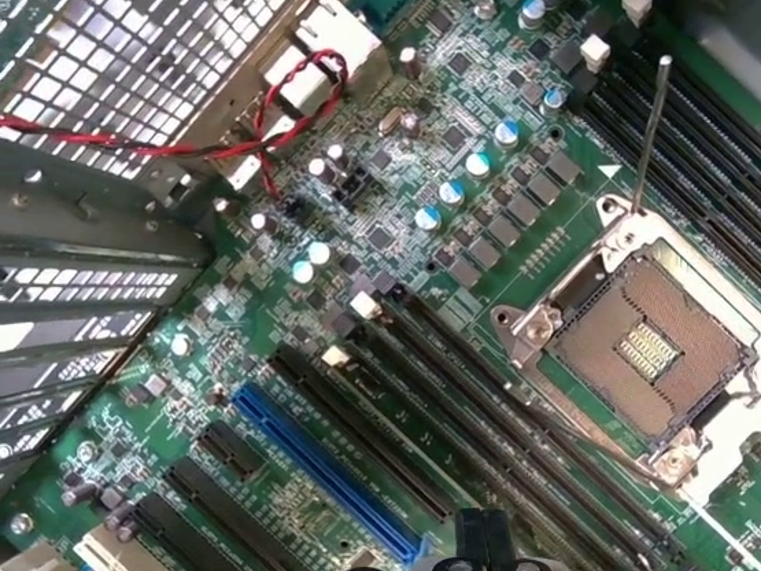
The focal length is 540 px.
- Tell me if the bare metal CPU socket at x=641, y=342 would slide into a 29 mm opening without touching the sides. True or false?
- false
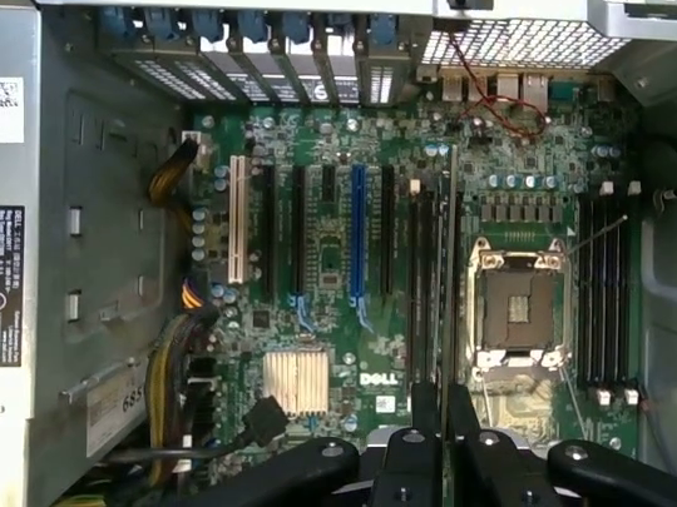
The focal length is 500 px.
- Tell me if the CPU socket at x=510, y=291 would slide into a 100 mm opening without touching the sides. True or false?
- true
